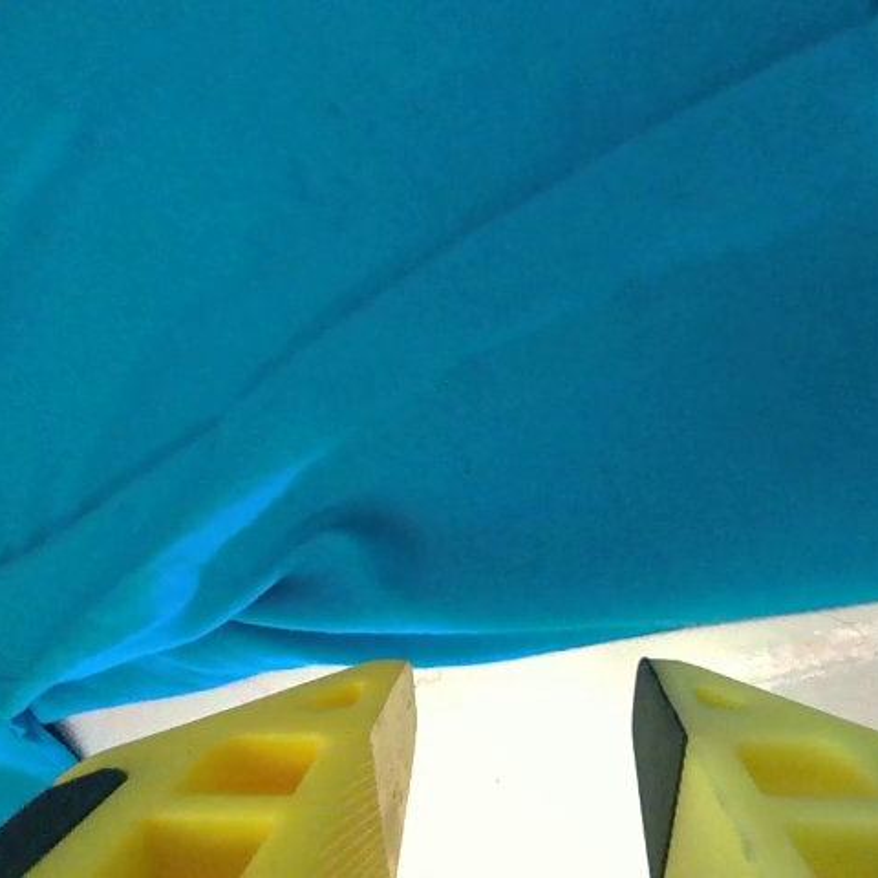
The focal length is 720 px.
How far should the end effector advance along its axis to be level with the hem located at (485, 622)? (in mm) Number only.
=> 68
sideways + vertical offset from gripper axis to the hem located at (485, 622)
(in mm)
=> 10 to the left; 47 down
